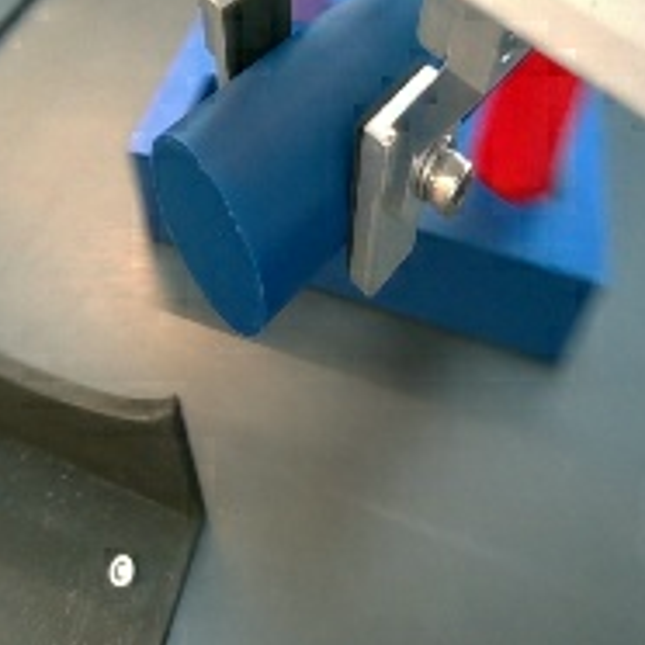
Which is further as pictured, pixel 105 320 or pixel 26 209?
pixel 26 209

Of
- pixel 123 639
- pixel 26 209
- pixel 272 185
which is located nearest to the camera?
pixel 272 185

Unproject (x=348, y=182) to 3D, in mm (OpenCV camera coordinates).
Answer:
(6, -24, 122)

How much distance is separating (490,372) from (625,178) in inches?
5.92

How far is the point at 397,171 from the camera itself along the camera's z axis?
0.110 meters

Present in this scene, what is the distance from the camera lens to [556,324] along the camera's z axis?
10.23 inches

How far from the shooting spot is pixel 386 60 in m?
0.126

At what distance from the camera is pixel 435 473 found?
0.815 ft

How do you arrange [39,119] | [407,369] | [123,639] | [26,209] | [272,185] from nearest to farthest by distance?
[272,185]
[123,639]
[407,369]
[26,209]
[39,119]

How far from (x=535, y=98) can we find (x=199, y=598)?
8.12 inches

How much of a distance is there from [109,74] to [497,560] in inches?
13.22

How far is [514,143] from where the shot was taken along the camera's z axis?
24.2 cm

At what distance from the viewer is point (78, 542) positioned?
0.219 metres

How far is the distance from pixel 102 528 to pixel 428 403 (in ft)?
0.501

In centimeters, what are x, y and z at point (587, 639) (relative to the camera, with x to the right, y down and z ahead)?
(10.4, 9.3, 22.0)

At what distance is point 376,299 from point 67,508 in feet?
0.533

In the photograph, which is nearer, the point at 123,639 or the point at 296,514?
the point at 123,639

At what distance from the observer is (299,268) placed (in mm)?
120

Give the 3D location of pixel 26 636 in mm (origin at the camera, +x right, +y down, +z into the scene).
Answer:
(-114, 90, 202)

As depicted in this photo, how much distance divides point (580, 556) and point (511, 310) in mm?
85

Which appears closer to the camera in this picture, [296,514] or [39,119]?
[296,514]

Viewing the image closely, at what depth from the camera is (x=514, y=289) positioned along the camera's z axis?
25.4cm

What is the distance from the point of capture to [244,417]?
256 millimetres
